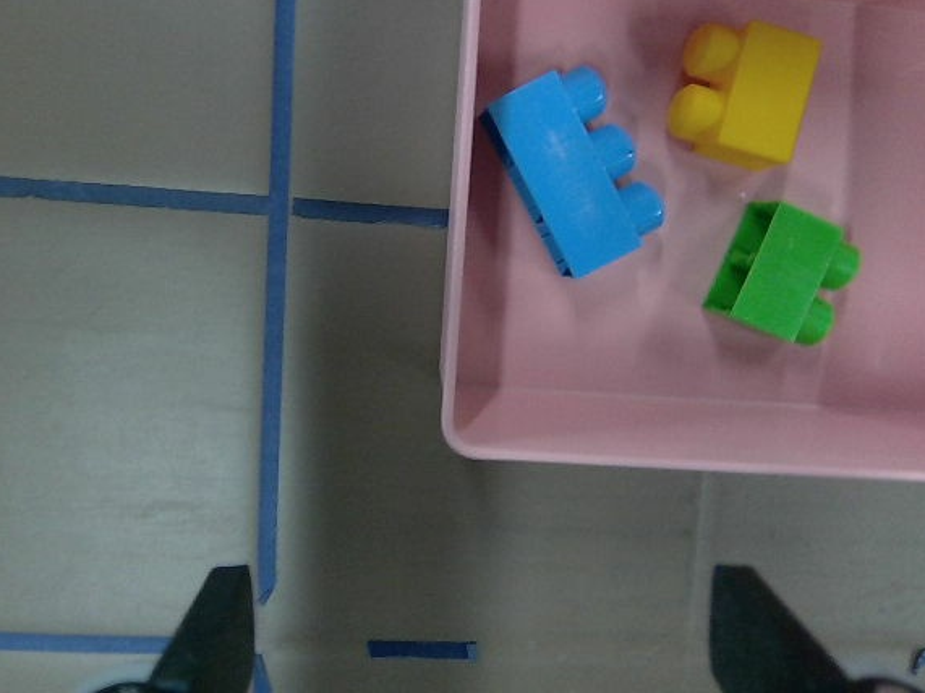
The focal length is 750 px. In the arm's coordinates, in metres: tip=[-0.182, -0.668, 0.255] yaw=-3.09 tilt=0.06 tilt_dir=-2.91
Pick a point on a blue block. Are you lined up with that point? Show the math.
Blue block: pixel (562, 165)
Going straight down, the gripper lands at: (441, 431)
Error right in the image ≈ 0.068 m
Error up in the image ≈ 0.106 m
Image right, in the arm's axes = (cos(yaw), sin(yaw)) = (cos(-3.09), sin(-3.09)) = (-0.999, -0.052)
Image up, in the arm's axes = (-sin(yaw), cos(yaw)) = (0.052, -0.999)
Move = error right × image right + error up × image up = 0.068 × (-0.999, -0.052) + 0.106 × (0.052, -0.999) = (-0.062, -0.109) m
Target = tip + move = (-0.182, -0.668) + (-0.062, -0.109) = (-0.244, -0.777) m
Distance to move = √((-0.062)² + (-0.109)²) = 0.125 m
Lined up (within 0.02 m)? 0.125 ≥ 0.02, so no
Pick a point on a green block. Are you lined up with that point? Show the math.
Green block: pixel (786, 255)
Going straight down, the gripper lands at: (441, 431)
Error right in the image ≈ 0.180 m
Error up in the image ≈ 0.061 m
Image right, in the arm's axes = (cos(yaw), sin(yaw)) = (cos(-3.09), sin(-3.09)) = (-0.999, -0.052)
Image up, in the arm's axes = (-sin(yaw), cos(yaw)) = (0.052, -0.999)
Move = error right × image right + error up × image up = 0.180 × (-0.999, -0.052) + 0.061 × (0.052, -0.999) = (-0.177, -0.070) m
Target = tip + move = (-0.182, -0.668) + (-0.177, -0.070) = (-0.359, -0.738) m
Distance to move = √((-0.177)² + (-0.070)²) = 0.190 m
Lined up (within 0.02 m)? 0.190 ≥ 0.02, so no
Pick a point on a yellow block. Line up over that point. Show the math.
Yellow block: pixel (739, 117)
Going straight down, the gripper lands at: (441, 431)
Error right in the image ≈ 0.153 m
Error up in the image ≈ 0.127 m
Image right, in the arm's axes = (cos(yaw), sin(yaw)) = (cos(-3.09), sin(-3.09)) = (-0.999, -0.052)
Image up, in the arm's axes = (-sin(yaw), cos(yaw)) = (0.052, -0.999)
Move = error right × image right + error up × image up = 0.153 × (-0.999, -0.052) + 0.127 × (0.052, -0.999) = (-0.146, -0.135) m
Target = tip + move = (-0.182, -0.668) + (-0.146, -0.135) = (-0.328, -0.803) m
Distance to move = √((-0.146)² + (-0.135)²) = 0.199 m
Lined up already (within 0.02 m)? 0.199 ≥ 0.02, so no
